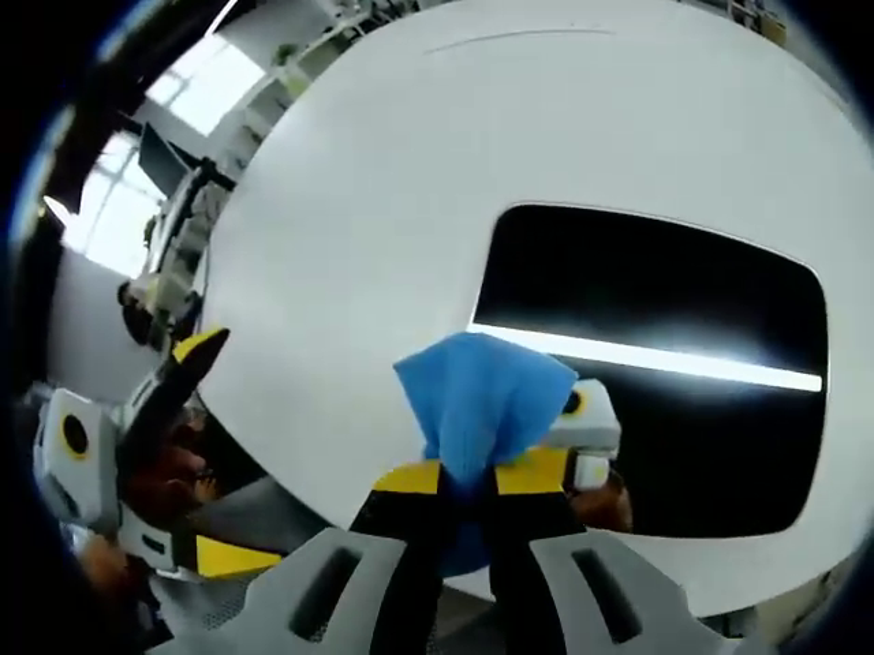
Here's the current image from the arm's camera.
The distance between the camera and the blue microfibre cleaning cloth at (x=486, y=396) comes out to 10.1 cm.
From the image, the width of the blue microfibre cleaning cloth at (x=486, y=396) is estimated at 5.4 cm.
